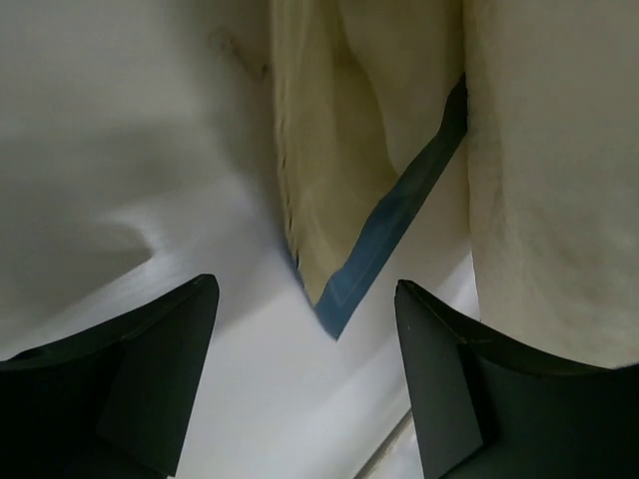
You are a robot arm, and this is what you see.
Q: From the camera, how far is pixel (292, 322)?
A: 9.2 inches
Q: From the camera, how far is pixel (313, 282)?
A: 9.1 inches
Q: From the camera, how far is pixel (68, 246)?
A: 5.0 inches
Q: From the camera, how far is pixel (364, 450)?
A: 15.1 inches
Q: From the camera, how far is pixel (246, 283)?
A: 7.7 inches
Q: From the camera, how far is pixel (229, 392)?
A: 8.1 inches
